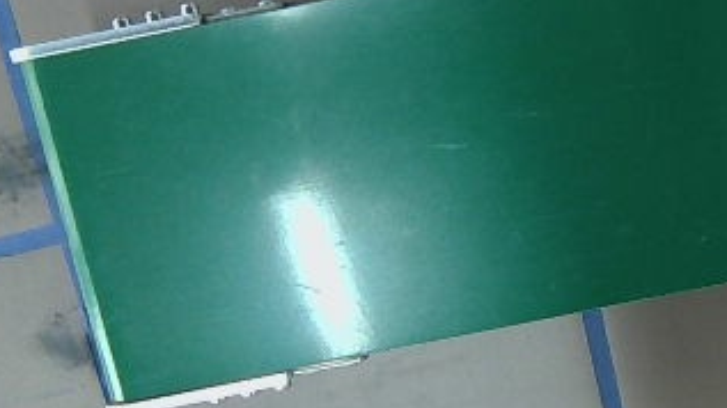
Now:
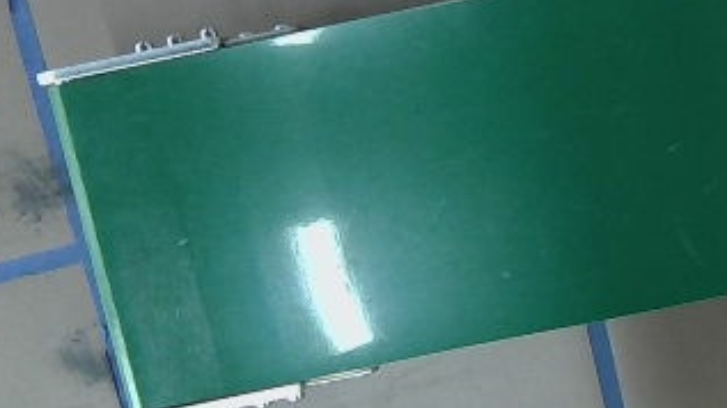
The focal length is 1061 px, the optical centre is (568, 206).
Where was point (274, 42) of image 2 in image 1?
[257, 18]
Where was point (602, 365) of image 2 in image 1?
[597, 351]
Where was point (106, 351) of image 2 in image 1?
[87, 336]
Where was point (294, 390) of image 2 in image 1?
[281, 379]
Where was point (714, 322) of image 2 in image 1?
[712, 307]
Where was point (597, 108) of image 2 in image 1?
[595, 90]
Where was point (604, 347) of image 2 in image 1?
[599, 333]
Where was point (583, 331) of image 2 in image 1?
[578, 318]
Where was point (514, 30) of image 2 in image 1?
[510, 9]
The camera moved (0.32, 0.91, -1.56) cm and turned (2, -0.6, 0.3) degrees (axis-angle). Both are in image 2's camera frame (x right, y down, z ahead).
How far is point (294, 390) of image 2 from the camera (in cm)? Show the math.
In image 1: (281, 379)
Lens distortion: small
Without the rotation = (281, 379) rotated by (-2, 0.6, -0.3) degrees = (292, 418)
Parallax in y = 418 - 390 = 28 px
Pixels from centre = 418 - 206 = 212 px
Depth = (focal length · move down - pixels from centre · move ahead) / parallax = (1061 · 0.91 - 212 · (-1.56)) / 28 = (965.51 - (-330.72)) / 28 = 1296.23 / 28 = 46.3 cm
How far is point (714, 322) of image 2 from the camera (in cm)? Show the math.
In image 1: (712, 307)
Lens distortion: small
Without the rotation = (712, 307) rotated by (-2, 0.6, -0.3) degrees = (725, 344)
Parallax in y = 344 - 322 = 22 px
Pixels from centre = 344 - 206 = 138 px
Depth = (focal length · move down - pixels from centre · move ahead) / parallax = (1061 · 0.91 - 138 · (-1.56)) / 22 = (965.51 - (-215.28)) / 22 = 1180.79 / 22 = 53.7 cm
